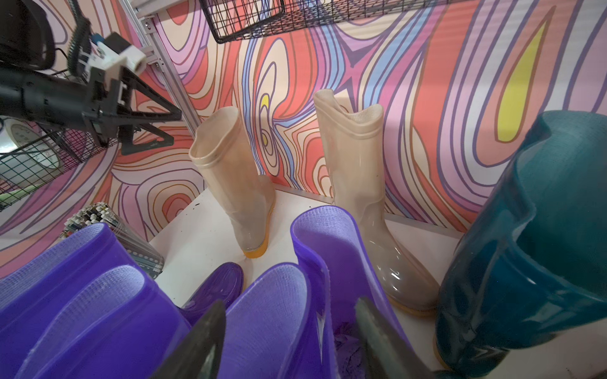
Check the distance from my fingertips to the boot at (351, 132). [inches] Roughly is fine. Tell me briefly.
About 8 in.
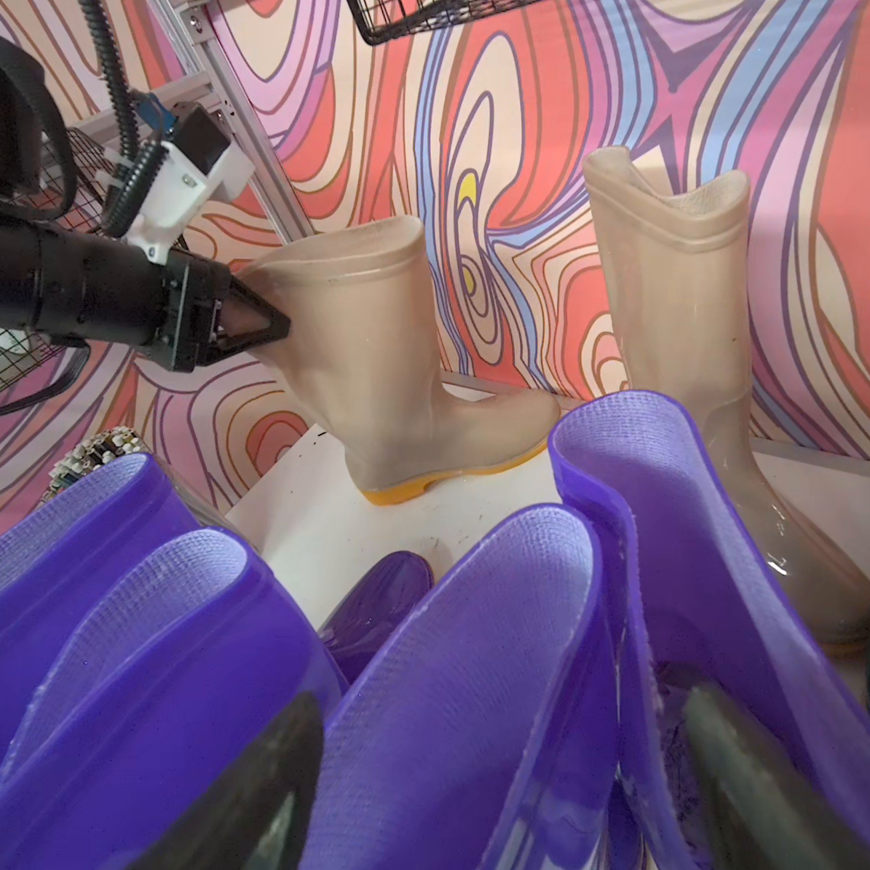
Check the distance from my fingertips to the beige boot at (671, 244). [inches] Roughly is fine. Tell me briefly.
About 9 in.
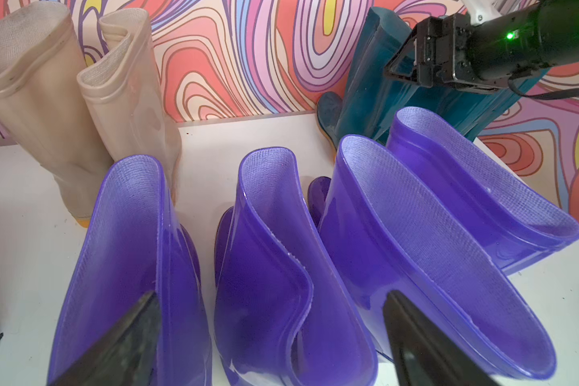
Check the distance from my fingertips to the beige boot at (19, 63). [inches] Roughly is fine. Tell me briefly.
About 12 in.
